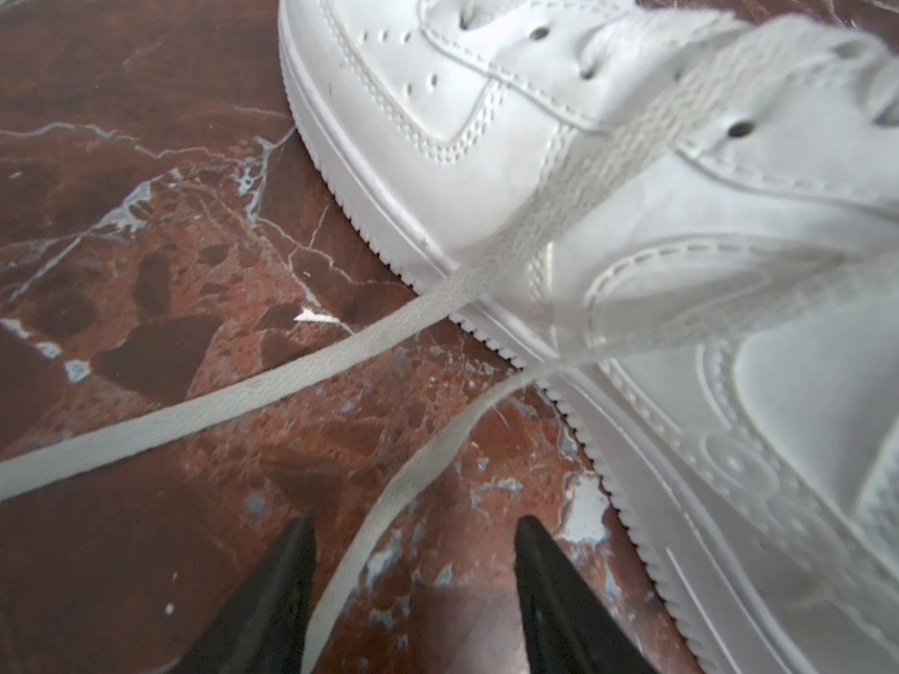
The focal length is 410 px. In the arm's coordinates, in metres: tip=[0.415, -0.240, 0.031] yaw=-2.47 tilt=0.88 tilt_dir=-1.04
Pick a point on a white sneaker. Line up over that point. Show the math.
White sneaker: pixel (798, 453)
Where the gripper would land: (398, 534)
Gap right in the picture ~ 0.049 m
Gap up in the picture ~ 0.015 m
Picture right, in the arm's axes = (cos(yaw), sin(yaw)) = (cos(-2.47), sin(-2.47)) = (-0.783, -0.622)
Picture up, in the arm's axes = (-sin(yaw), cos(yaw)) = (0.622, -0.783)
Move = gap right * picture right + gap up * picture up = 0.049 * (-0.783, -0.622) + 0.015 * (0.622, -0.783) = (-0.029, -0.042) m
New position = tip + move = (0.415, -0.240) + (-0.029, -0.042) = (0.386, -0.282) m
Distance to move = sqrt((-0.029)**2 + (-0.042)**2) = 0.051 m
Lined up before moving (within 0.02 m)? 0.051 >= 0.02, so no
